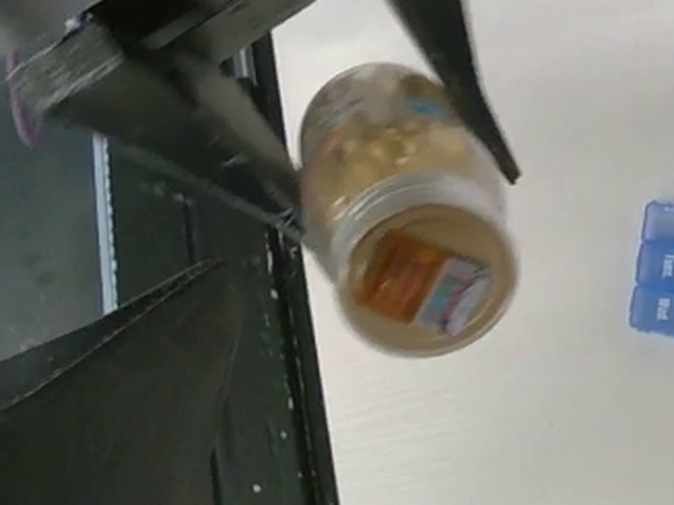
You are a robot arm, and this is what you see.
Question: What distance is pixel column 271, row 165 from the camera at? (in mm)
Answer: 220 millimetres

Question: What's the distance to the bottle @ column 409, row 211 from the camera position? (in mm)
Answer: 168 millimetres

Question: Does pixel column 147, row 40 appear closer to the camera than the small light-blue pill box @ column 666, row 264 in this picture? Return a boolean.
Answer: true

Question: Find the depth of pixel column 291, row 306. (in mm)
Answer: 595 millimetres

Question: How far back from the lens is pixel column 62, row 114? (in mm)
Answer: 170 millimetres

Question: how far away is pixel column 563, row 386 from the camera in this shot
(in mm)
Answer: 522 millimetres

